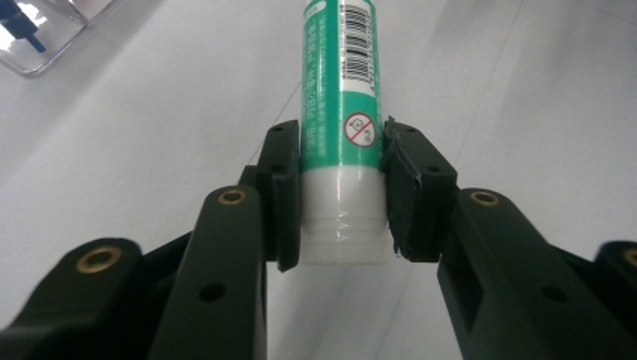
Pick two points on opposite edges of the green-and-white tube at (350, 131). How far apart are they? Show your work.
Actual span ≈ 2.1 cm
Opposite edges: (301, 131), (380, 131)
Span in pixels = 380 - 301 = 79 px
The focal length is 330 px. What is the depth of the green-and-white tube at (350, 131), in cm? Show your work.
Depth = focal length * actual span / span in pixels = 330 * 2.1 / 79 = 8.8 cm
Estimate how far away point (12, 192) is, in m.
0.153
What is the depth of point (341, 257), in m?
0.077
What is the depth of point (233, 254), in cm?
5.9
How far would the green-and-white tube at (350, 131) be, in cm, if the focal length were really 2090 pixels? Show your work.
Depth = focal length * actual span / span in pixels = 2090 * 2.1 / 79 = 55.6 cm
